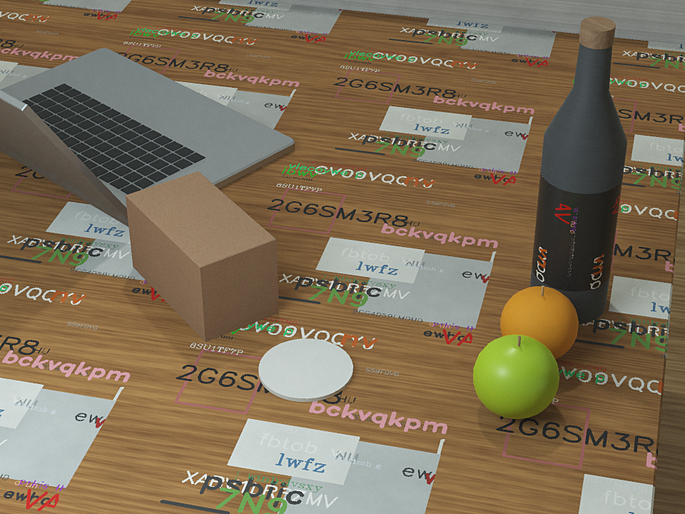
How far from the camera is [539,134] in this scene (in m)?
1.665

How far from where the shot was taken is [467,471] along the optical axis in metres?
1.191

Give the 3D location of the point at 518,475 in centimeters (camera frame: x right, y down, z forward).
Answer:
(14.9, 18.5, 118.7)

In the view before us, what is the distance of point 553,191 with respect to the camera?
4.226 ft

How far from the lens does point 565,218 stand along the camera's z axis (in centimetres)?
129.3

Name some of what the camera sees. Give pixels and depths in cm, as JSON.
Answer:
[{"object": "bottle", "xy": [581, 181], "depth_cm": 126.7}, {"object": "laptop", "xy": [126, 130], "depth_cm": 164.9}]

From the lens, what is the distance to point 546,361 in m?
1.215

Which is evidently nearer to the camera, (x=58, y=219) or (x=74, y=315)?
(x=74, y=315)

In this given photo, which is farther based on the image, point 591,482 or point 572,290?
point 572,290

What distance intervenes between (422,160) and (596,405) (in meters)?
0.452

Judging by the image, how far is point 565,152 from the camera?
1259 millimetres

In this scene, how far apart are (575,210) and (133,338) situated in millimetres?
436

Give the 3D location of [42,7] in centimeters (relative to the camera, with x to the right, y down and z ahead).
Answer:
(-42.1, -35.0, 196.1)

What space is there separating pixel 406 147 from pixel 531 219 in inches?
7.96

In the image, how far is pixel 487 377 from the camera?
121.4cm

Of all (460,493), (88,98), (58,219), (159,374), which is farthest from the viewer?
(88,98)

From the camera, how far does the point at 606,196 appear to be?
128.1 cm

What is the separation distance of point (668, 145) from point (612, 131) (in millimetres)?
413
